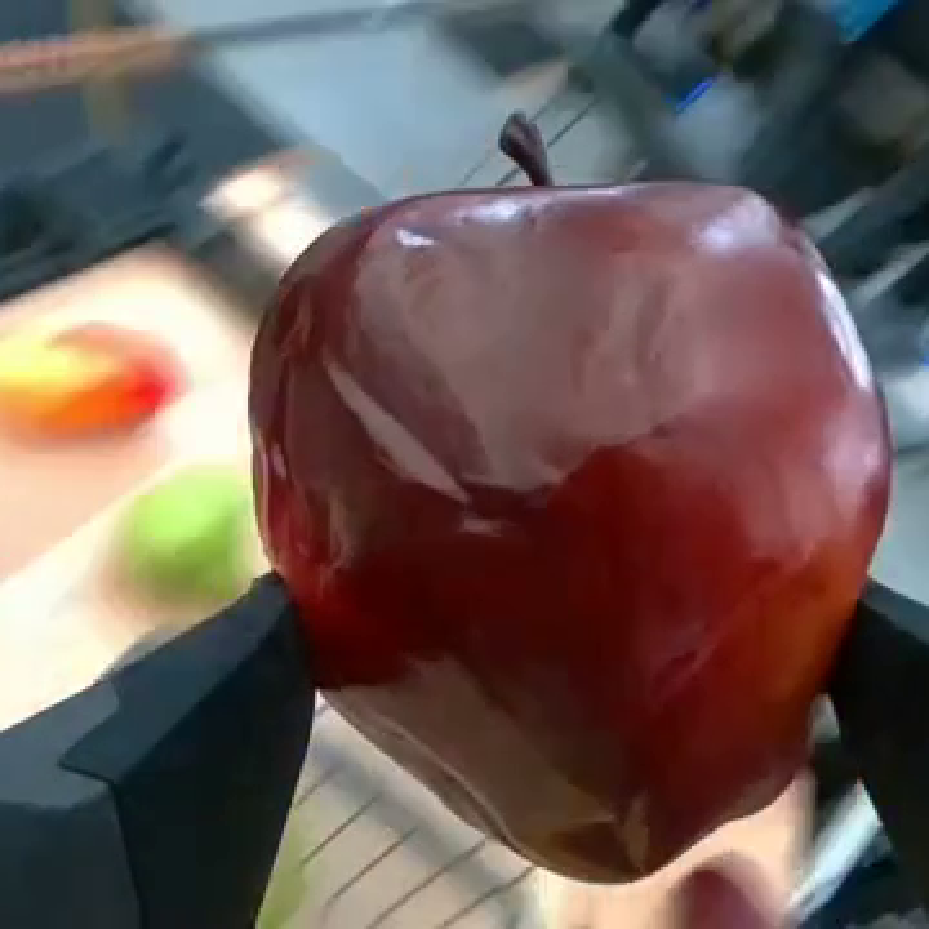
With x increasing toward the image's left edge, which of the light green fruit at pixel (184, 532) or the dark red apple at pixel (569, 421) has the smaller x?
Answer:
The dark red apple.
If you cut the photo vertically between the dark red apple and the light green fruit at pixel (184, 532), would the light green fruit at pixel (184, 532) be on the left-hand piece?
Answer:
Yes.
